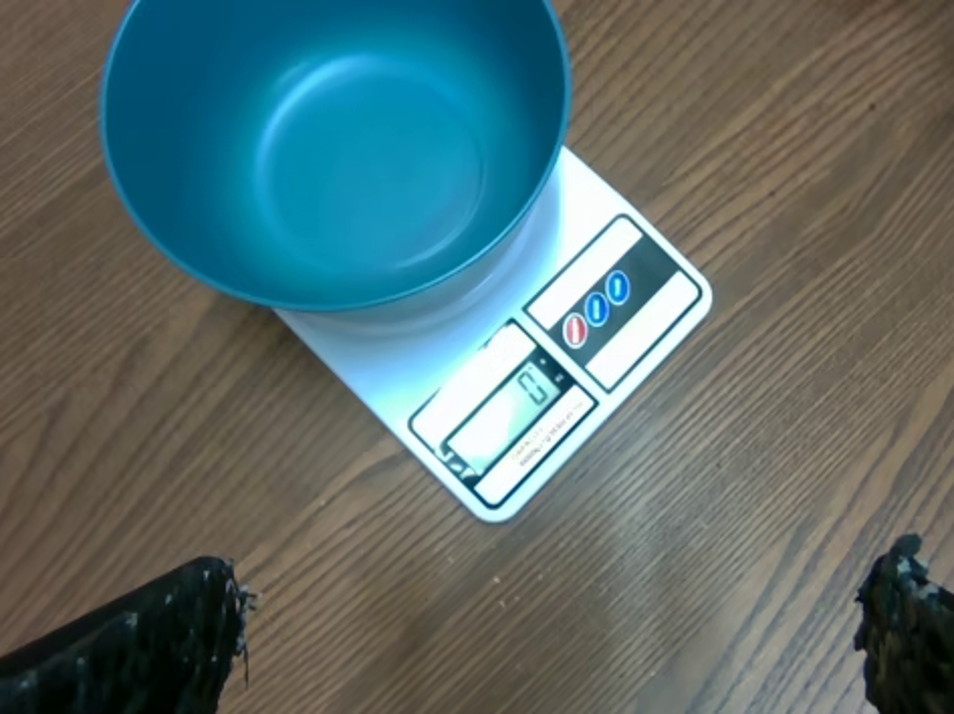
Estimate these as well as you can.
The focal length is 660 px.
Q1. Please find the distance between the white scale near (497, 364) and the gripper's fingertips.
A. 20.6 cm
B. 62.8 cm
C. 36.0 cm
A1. A

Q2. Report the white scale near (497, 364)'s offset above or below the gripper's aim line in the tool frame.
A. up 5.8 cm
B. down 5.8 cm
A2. B

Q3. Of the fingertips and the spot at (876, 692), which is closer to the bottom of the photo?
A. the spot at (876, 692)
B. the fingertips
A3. A

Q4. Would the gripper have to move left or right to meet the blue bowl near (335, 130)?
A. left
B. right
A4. A

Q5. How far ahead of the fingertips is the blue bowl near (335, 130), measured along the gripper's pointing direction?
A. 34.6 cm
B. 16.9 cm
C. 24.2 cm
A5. C

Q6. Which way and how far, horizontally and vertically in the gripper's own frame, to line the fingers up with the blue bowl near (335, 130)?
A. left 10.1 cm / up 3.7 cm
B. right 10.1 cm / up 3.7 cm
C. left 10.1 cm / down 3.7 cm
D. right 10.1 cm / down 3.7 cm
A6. A

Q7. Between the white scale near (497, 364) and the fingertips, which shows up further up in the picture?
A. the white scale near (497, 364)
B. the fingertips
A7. A

